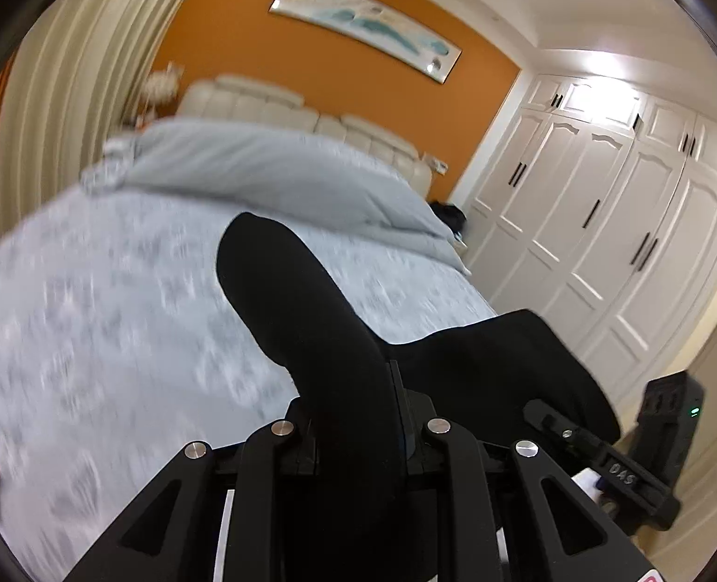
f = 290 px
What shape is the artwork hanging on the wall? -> It is a long, narrow rectangle.
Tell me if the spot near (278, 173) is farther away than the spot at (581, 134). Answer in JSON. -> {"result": false}
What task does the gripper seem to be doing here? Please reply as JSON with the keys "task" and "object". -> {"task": "holding up or moving a piece of fabric, perhaps to fold it or put it away", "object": "black cloth item"}
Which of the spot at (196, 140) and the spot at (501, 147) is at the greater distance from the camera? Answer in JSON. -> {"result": "spot at (501, 147)"}
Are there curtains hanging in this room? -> Yes, on the left.
